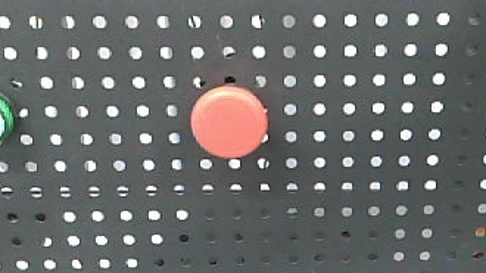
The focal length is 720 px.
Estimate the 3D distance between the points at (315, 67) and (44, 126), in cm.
14.9
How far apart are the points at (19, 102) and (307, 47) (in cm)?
15.5
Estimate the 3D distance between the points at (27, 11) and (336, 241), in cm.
20.7
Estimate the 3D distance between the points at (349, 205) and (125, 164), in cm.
12.7
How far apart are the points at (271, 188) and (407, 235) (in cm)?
8.5
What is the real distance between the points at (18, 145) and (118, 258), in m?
0.085
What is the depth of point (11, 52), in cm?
37.2
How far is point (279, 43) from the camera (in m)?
0.373
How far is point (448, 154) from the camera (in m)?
0.403
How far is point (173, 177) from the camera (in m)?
0.404
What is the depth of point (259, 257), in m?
0.430
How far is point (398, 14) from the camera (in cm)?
36.8
